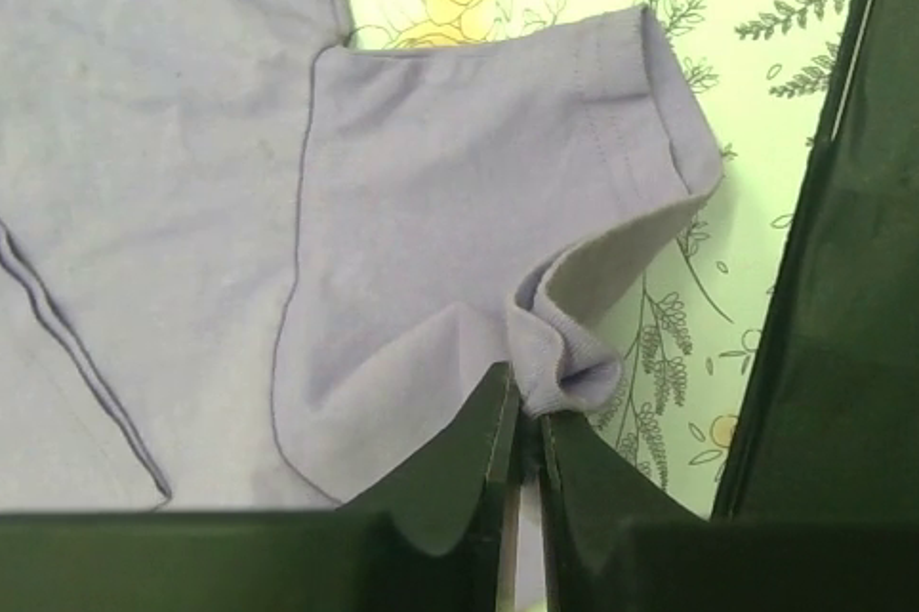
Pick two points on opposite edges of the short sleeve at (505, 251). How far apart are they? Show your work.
Real size ~ 12.6 cm
Opposite edges: (297, 279), (679, 229)
Size in pixels = sqrt((679 - 297)**2 + (279 - 229)**2) = 385 px
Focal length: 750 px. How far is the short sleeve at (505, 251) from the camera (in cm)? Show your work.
Depth = focal length * real size / size in pixels = 750 * 12.6 / 385 = 24.5 cm
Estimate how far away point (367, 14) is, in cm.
23.5
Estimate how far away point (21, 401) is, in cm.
27.6
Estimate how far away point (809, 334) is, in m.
0.221
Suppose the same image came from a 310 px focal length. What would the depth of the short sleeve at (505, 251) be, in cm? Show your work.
Depth = focal length * real size / size in pixels = 310 * 12.6 / 385 = 10.1 cm
